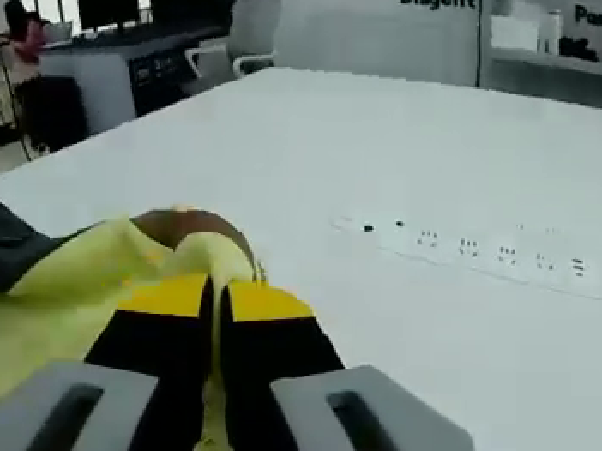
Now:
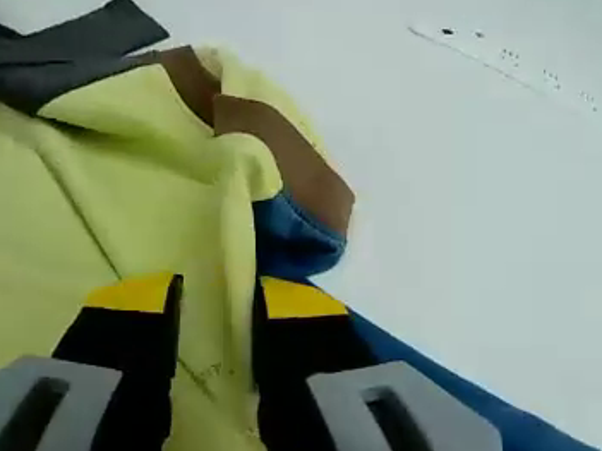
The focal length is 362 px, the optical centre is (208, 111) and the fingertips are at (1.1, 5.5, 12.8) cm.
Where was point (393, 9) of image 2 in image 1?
[322, 201]
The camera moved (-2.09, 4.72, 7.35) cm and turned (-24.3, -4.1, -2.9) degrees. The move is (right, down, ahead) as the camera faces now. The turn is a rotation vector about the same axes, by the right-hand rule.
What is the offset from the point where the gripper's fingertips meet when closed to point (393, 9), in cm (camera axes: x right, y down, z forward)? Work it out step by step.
Match in image 1: (322, 201)
Lens distortion: too large to triangulate
Depth ≈ 27.9 cm
Right of the camera ≈ 16.2 cm
Down from the camera ≈ -9.0 cm
Offset = (right, down, depth) - fingertips = (16.2, -9.0, 27.9) - (1.1, 5.5, 12.8) = (15.1, -14.5, 15.1) cm
Would the fingertips close on that exact spot? no
